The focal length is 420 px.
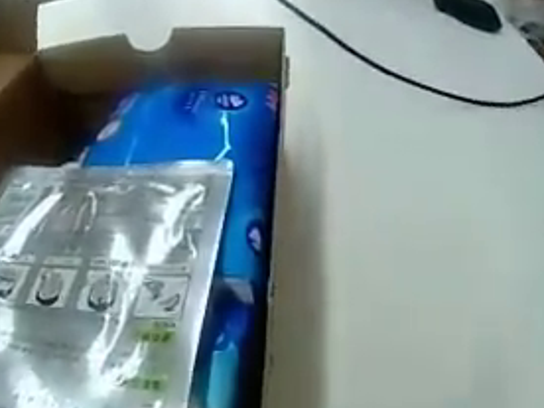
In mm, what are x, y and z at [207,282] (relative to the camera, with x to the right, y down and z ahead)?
(-22, 27, 138)

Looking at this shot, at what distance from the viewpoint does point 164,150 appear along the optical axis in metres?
0.19

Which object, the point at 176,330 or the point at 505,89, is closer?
the point at 176,330

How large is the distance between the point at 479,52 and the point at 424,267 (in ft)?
1.15

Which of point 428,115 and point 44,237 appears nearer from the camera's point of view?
point 44,237

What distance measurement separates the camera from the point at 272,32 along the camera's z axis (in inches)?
8.56

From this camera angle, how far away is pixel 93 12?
0.52 m

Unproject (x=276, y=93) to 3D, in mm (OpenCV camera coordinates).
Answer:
(3, -62, 225)

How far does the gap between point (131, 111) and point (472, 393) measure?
0.746ft

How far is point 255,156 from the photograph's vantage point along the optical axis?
0.19 m

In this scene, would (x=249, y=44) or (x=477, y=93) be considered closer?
(x=249, y=44)

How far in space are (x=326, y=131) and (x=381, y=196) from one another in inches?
2.76

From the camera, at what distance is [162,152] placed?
0.620 ft

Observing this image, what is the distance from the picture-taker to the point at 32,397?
0.10m

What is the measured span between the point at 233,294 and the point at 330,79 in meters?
0.26

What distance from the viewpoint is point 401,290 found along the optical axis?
20.5 centimetres

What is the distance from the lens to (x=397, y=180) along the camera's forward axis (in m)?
0.26

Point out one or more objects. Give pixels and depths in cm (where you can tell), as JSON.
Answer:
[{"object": "black cable", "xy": [377, 66]}, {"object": "silver pouch", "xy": [66, 351], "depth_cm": 11.7}, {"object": "white table", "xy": [460, 308], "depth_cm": 19.8}, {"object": "blue pack", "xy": [219, 150], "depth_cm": 19.0}]
